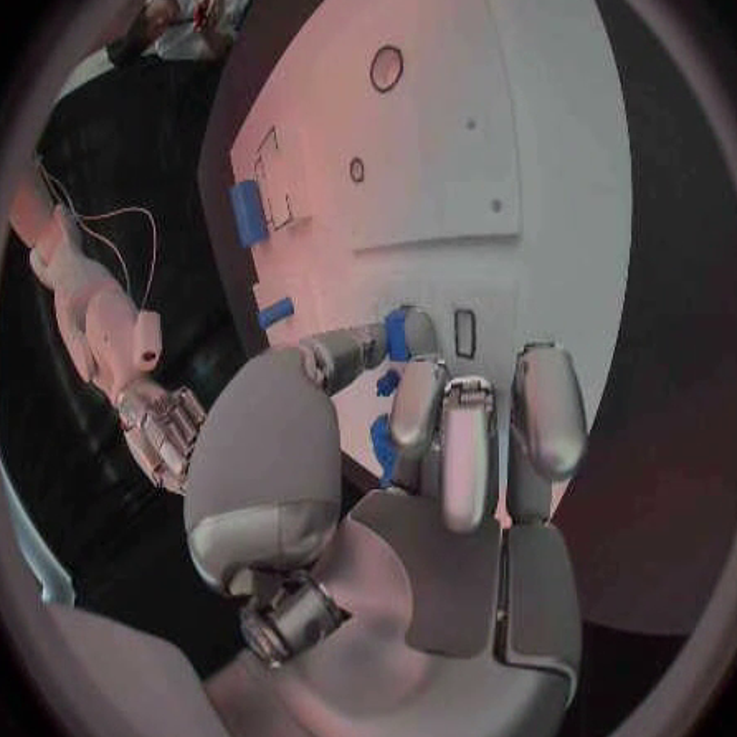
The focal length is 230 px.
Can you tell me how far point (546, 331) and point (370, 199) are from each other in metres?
0.113

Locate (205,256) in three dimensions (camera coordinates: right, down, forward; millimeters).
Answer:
(-452, -242, 496)

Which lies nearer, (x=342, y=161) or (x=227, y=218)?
(x=342, y=161)

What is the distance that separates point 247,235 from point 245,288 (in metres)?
0.194

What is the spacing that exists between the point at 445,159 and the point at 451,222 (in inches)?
0.98

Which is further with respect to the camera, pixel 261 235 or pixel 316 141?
pixel 261 235

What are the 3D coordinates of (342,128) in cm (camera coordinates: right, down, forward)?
(-1.8, -12.1, 10.9)

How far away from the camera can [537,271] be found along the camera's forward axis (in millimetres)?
79

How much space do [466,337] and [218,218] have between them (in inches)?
20.12

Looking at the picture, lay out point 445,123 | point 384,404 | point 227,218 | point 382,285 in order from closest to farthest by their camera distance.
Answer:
point 445,123 < point 382,285 < point 384,404 < point 227,218

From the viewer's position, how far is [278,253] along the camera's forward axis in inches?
9.21

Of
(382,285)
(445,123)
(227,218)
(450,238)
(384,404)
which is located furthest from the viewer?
(227,218)

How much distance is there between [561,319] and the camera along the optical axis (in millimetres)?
79

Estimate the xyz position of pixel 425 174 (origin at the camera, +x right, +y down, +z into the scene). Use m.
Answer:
(0.027, -0.077, 0.092)

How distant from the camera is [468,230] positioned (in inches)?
3.56

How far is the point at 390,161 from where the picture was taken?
0.101 metres

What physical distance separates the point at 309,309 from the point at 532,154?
0.208m

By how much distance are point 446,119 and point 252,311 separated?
42.8 cm

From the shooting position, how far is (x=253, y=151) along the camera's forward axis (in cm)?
19.0

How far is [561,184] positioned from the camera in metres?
0.057

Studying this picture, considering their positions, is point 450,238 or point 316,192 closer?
point 450,238

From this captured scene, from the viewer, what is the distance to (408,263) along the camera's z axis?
12.7cm

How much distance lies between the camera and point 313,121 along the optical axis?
122 millimetres
